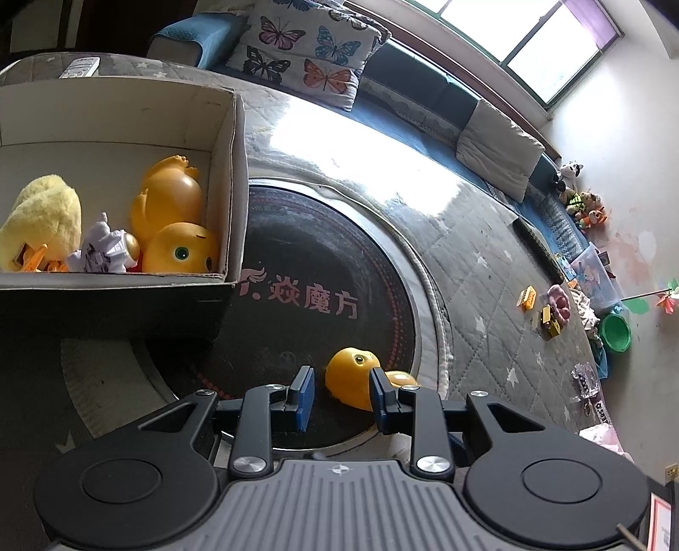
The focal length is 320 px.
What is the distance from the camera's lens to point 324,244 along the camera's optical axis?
27.4cm

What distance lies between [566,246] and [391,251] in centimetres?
201.2

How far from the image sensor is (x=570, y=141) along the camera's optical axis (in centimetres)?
188.4

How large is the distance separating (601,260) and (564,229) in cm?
34.5

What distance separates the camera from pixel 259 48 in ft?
3.312

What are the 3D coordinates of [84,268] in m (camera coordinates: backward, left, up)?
(-0.103, 0.112, 0.013)

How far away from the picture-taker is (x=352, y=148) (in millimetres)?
387

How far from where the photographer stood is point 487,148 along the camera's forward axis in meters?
1.613

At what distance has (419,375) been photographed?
0.826ft

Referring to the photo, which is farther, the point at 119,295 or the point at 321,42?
the point at 321,42

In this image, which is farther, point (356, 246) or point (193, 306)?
point (356, 246)

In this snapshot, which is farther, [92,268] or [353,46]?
[353,46]

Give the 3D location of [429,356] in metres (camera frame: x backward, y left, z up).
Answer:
(-0.268, -0.077, -0.052)

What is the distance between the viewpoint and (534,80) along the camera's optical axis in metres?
1.903

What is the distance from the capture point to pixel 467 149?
162.4 centimetres

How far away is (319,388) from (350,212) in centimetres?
18.7

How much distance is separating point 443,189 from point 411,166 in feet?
0.207

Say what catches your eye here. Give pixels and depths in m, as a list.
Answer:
- box (229, 204): 0.152 m
